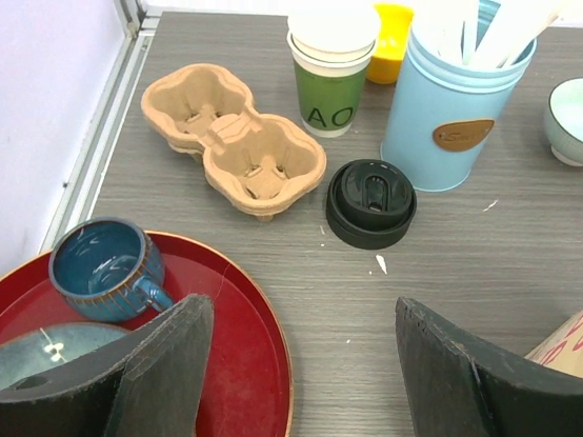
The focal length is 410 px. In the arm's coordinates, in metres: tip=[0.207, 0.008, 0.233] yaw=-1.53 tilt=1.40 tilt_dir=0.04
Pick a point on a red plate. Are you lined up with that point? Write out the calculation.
Red plate: at (244, 415)
Where the gripper would land if it went straight down: (302, 410)
Error right in the picture ≈ -0.047 m
Error up in the picture ≈ -0.005 m
Picture right, in the arm's axes = (cos(yaw), sin(yaw)) = (cos(-1.53), sin(-1.53)) = (0.041, -0.999)
Picture up, in the arm's axes = (-sin(yaw), cos(yaw)) = (0.999, 0.041)
Move = error right * picture right + error up * picture up = -0.047 * (0.041, -0.999) + (-0.005) * (0.999, 0.041) = (-0.007, 0.047) m
Goal = tip + move = (0.207, 0.008) + (-0.007, 0.047) = (0.200, 0.055) m
Length of the move = sqrt((-0.007)^2 + 0.047^2) = 0.048 m
Lined up (within 0.02 m)? 0.048 >= 0.02, so no
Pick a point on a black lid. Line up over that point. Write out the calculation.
Black lid: at (370, 202)
Where the gripper would land if it went straight down: (302, 410)
Error right in the picture ≈ 0.063 m
Error up in the picture ≈ 0.181 m
Picture right, in the arm's axes = (cos(yaw), sin(yaw)) = (cos(-1.53), sin(-1.53)) = (0.041, -0.999)
Picture up, in the arm's axes = (-sin(yaw), cos(yaw)) = (0.999, 0.041)
Move = error right * picture right + error up * picture up = 0.063 * (0.041, -0.999) + 0.181 * (0.999, 0.041) = (0.183, -0.056) m
Goal = tip + move = (0.207, 0.008) + (0.183, -0.056) = (0.390, -0.048) m
Length of the move = sqrt(0.183^2 + (-0.056)^2) = 0.191 m
Already lined up (within 0.02 m)? 0.191 >= 0.02, so no
